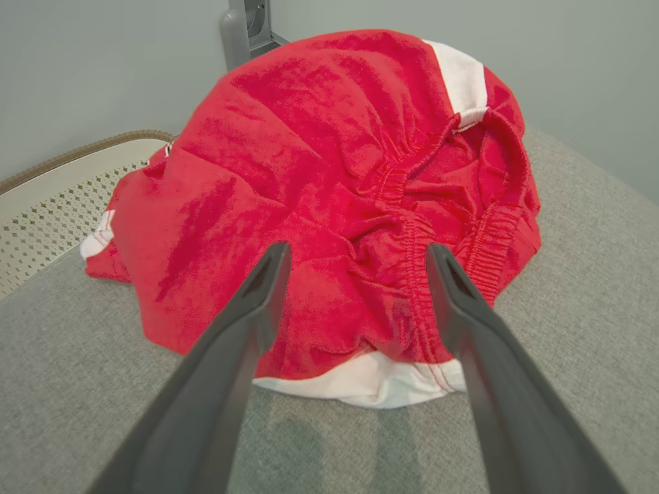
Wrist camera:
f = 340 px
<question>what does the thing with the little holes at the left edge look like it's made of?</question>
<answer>it looks like it's made of plastic.</answer>
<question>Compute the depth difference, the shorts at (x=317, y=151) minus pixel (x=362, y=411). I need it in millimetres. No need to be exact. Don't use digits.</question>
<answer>Thirty-eight millimetres.</answer>
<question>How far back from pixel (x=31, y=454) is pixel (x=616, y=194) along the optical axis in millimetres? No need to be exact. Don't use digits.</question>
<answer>Eighty-eight millimetres.</answer>
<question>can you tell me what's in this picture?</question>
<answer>a crumpled red and white piece of clothing lies on a grey surface in front of two dark gripper fingers, with part of a cream container with small holes at the left edge.</answer>
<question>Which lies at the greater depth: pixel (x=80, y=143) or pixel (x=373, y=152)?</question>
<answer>Pixel (x=80, y=143).</answer>
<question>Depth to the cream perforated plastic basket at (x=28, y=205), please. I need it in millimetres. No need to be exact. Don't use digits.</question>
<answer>Four hundred sixty-four millimetres.</answer>
